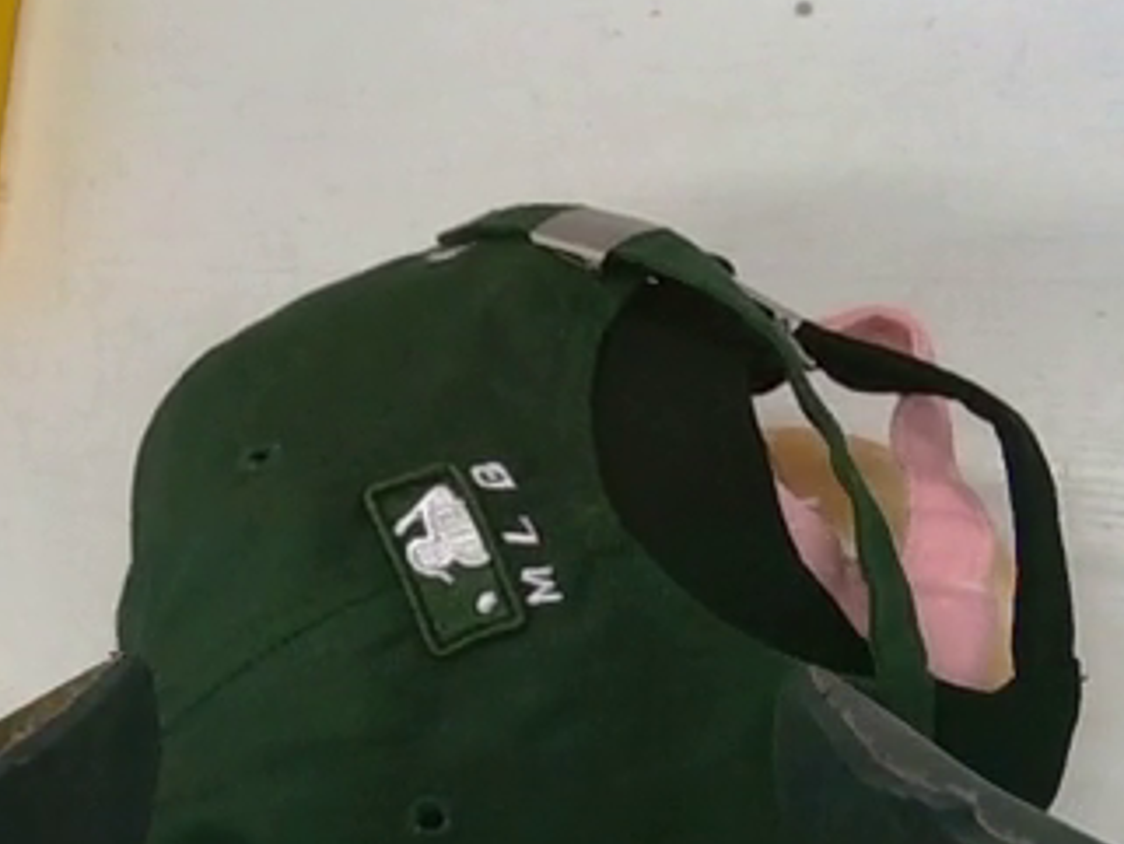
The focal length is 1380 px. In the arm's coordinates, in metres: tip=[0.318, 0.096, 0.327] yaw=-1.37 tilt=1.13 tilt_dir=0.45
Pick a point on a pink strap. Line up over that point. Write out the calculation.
Pink strap: at (950, 541)
Spot straight below the gripper: (702, 729)
Offset right in the picture ≈ 0.030 m
Offset up in the picture ≈ 0.036 m
Picture right, in the arm's axes = (cos(yaw), sin(yaw)) = (cos(-1.37), sin(-1.37)) = (0.199, -0.980)
Picture up, in the arm's axes = (-sin(yaw), cos(yaw)) = (0.980, 0.199)
Move = offset right * picture right + offset up * picture up = 0.030 * (0.199, -0.980) + 0.036 * (0.980, 0.199) = (0.041, -0.022) m
Goal = tip + move = (0.318, 0.096) + (0.041, -0.022) = (0.359, 0.074) m
Distance to move = sqrt(0.041^2 + (-0.022)^2) = 0.047 m
Lined up before moving (within 0.02 m)? 0.047 >= 0.02, so no
